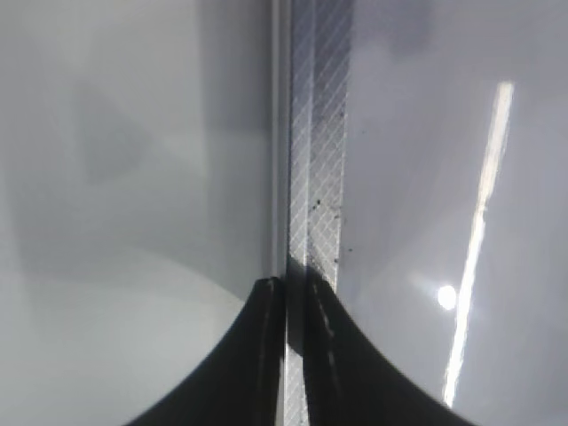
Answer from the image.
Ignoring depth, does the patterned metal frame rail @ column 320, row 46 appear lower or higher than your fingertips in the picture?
The patterned metal frame rail @ column 320, row 46 is higher in the picture.
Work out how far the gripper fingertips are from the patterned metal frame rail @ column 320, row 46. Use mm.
70 mm, roughly.
